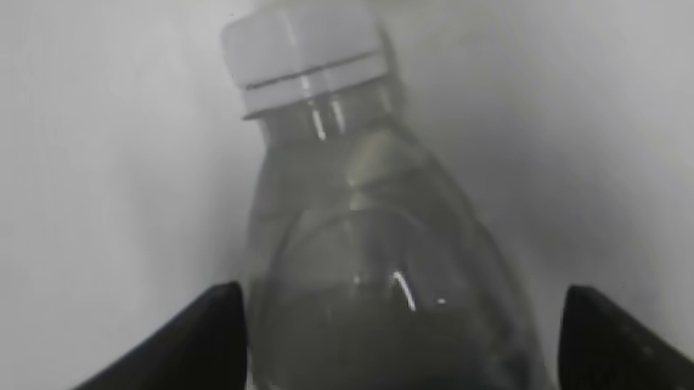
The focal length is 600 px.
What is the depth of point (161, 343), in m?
0.093
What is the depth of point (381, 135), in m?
0.149
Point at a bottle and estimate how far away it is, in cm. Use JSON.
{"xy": [398, 369], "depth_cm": 13.2}
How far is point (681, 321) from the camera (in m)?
0.167
